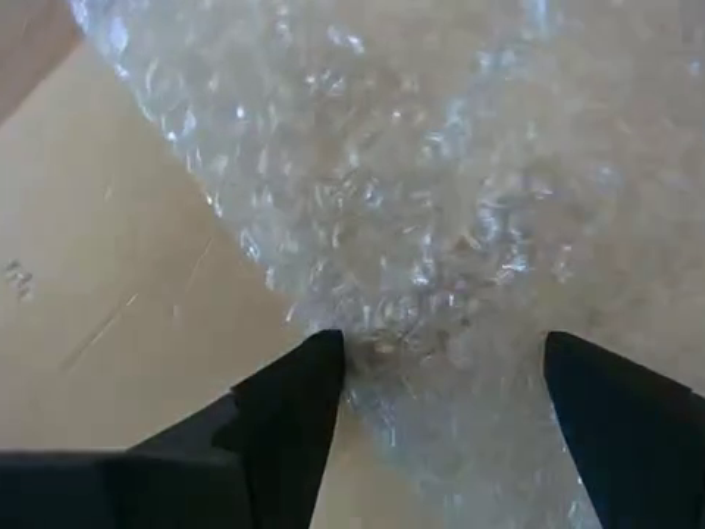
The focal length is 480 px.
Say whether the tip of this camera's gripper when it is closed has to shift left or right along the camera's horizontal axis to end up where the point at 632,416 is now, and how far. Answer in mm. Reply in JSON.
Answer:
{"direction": "right", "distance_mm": 22}

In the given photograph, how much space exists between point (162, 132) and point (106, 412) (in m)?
0.067

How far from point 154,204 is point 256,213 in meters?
0.024

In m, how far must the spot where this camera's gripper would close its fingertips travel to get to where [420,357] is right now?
0.007

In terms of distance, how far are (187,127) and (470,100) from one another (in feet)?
0.219

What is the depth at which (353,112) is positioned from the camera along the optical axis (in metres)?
0.113

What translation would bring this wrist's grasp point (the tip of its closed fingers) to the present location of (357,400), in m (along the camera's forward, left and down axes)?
(0.006, 0.020, 0.012)

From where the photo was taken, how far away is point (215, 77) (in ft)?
0.376

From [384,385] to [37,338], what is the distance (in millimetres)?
83

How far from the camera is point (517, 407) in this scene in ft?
0.366

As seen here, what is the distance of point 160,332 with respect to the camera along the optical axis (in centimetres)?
11.8

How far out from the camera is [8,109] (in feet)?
0.387

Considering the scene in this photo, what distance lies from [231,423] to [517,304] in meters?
0.073

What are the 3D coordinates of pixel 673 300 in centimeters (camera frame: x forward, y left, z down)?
(10.8, -7.8, 0.9)

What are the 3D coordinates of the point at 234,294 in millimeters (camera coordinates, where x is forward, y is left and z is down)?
(118, 28, 7)

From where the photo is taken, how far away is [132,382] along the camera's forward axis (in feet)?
0.391

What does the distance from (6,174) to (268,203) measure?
6.1 centimetres

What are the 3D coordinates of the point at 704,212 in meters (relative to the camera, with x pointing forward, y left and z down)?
(0.107, -0.086, -0.013)

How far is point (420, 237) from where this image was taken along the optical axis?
110 mm

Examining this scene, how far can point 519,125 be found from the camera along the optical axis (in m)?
0.110

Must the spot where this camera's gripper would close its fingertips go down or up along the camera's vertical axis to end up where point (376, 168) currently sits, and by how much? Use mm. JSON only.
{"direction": "up", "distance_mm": 43}

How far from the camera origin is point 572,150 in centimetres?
10.9
